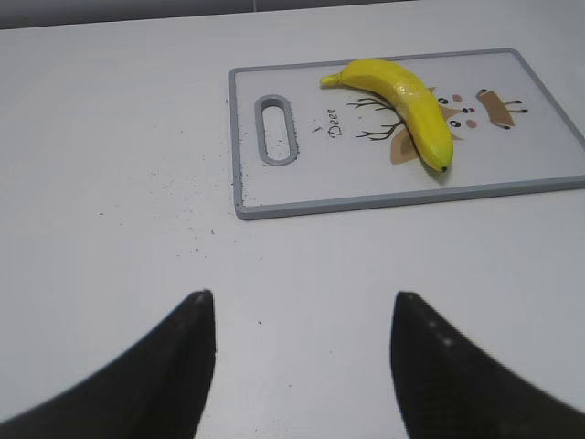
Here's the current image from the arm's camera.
> So how far away from us is the board located at [320, 174] in this picture? Measure in metres. Answer in JSON.
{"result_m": 0.435}
> Is the spot at [397, 315] farther from the camera than the spot at [355, 325]? Answer in JSON.
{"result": false}
> Who is nearer to the camera, the spot at [449, 385] or the spot at [31, 369]? Answer in JSON.
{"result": "spot at [449, 385]"}
